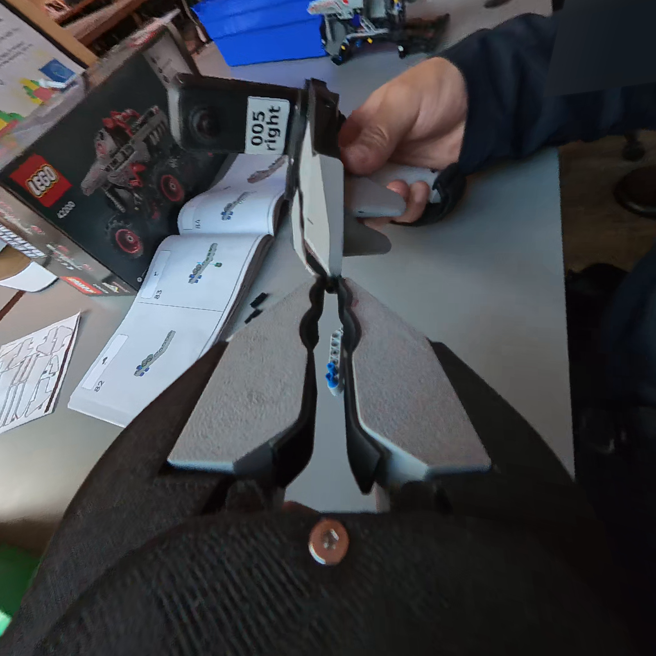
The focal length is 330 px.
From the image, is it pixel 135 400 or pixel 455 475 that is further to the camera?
pixel 135 400

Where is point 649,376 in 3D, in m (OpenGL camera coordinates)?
(0.183, -0.027, -0.187)

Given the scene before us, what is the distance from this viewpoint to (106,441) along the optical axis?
26.0 cm

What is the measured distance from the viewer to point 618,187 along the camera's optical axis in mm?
1069

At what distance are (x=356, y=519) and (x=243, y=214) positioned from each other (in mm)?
325

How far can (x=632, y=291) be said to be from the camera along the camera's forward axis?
8.81 inches

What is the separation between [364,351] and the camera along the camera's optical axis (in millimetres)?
93

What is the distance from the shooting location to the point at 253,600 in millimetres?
46

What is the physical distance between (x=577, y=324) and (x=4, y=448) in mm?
510

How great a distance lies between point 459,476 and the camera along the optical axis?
64 mm

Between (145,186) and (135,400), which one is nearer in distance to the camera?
(135,400)

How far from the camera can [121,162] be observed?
309 millimetres

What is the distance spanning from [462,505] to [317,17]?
64.7 cm

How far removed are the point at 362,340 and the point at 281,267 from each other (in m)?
0.216

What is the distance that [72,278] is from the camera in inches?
13.42

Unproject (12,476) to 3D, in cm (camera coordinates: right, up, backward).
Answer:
(-25.0, -11.7, -27.2)

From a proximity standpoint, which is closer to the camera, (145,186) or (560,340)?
(560,340)

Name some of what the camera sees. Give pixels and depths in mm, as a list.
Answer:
- counter (471, 301): 220 mm
- instruction booklet (177, 309): 304 mm
